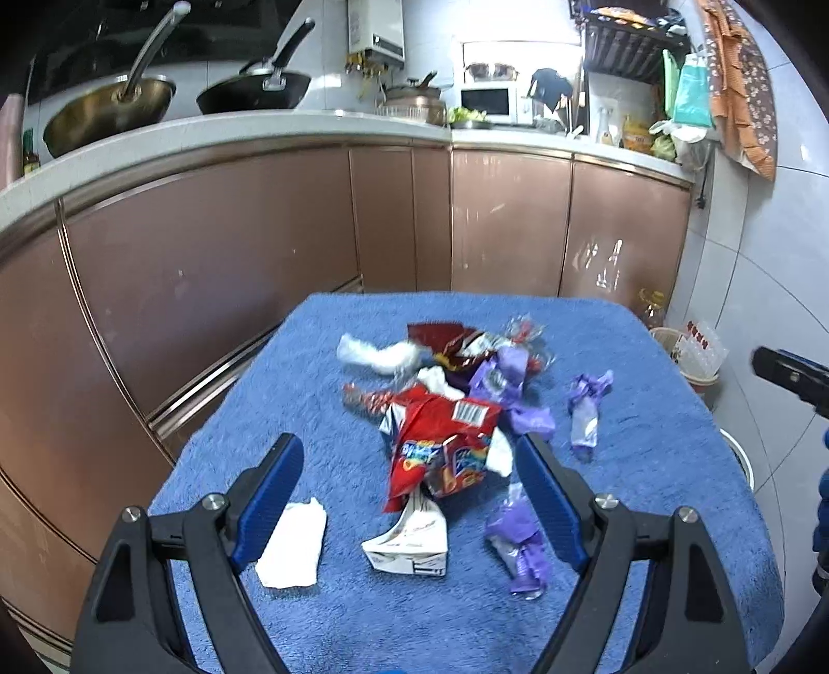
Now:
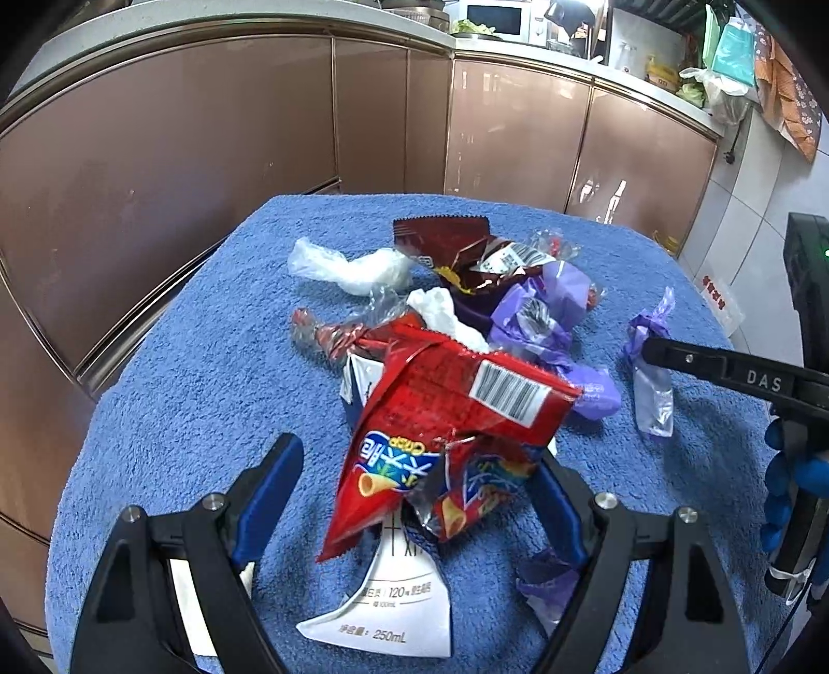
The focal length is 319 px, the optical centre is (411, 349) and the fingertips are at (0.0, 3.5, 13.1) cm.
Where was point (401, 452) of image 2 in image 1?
[423, 446]
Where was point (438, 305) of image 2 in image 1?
[434, 377]
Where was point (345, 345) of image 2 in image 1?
[380, 404]
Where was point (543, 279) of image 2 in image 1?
[498, 357]
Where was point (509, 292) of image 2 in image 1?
[479, 366]
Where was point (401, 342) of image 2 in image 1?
[414, 399]
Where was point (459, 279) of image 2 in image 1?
[448, 360]
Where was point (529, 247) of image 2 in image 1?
[496, 335]
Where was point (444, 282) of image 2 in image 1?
[439, 363]
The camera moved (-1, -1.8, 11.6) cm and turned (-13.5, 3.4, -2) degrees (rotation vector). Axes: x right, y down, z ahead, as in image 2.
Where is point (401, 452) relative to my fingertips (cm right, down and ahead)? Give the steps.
In image 1: (423, 446)
Lens distortion: small
Without the rotation = (423, 446) rotated by (13.5, -3.4, 2) degrees = (402, 368)
Disparity in y = 368 - 452 = -84 px
Pixels from centre = 368 - 349 = 19 px
Depth = (focal length * move down - pixels from centre * move ahead) / disparity = (319 * (-1.8) - 19 * 11.6) / (-84) = (-574.2 - 220.4) / (-84) = -794.6 / (-84) = 9.5 cm
Right of the camera = (x - centre x) * depth / focal length = (401 - 411) * 9.5 / 319 = -0.3 cm
Down from the camera = (y - centre y) * depth / focal length = (452 - 349) * 9.5 / 319 = 3.1 cm
Offset = (right, down, depth) - fingertips = (-0.3, 3.1, 9.5) - (0.0, 3.5, 13.1) = (-0.3, -0.4, -3.6) cm
Is that point where the fingertips would close? maybe
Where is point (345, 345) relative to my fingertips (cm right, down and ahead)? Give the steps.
In image 1: (380, 404)
Lens distortion: small
Without the rotation = (380, 404) rotated by (13.5, -3.4, 2) degrees = (361, 327)
Disparity in y = 327 - 345 = -18 px
Pixels from centre = 327 - 349 = -22 px
Depth = (focal length * move down - pixels from centre * move ahead) / disparity = (319 * (-1.8) - (-22) * 11.6) / (-18) = (-574.2 - (-255.2)) / (-18) = -319 / (-18) = 17.7 cm
Right of the camera = (x - centre x) * depth / focal length = (345 - 411) * 17.7 / 319 = -3.7 cm
Down from the camera = (y - centre y) * depth / focal length = (345 - 349) * 17.7 / 319 = -0.2 cm
Offset = (right, down, depth) - fingertips = (-3.7, -0.2, 17.7) - (0.0, 3.5, 13.1) = (-3.7, -3.7, 4.6) cm
Is that point where the fingertips would close? no
